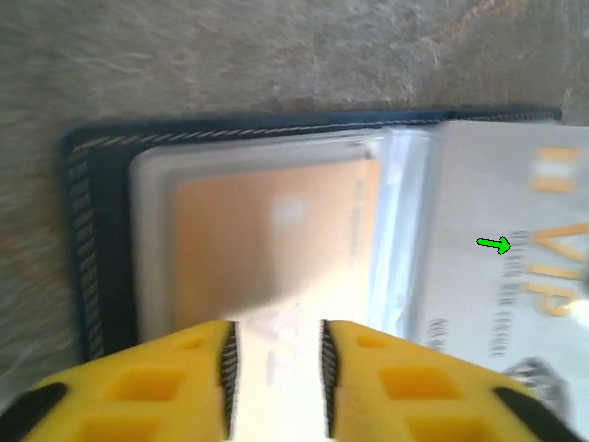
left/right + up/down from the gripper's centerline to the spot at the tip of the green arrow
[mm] Right by 57 millimeters and up by 11 millimeters
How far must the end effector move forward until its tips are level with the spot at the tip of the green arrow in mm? ~20 millimeters
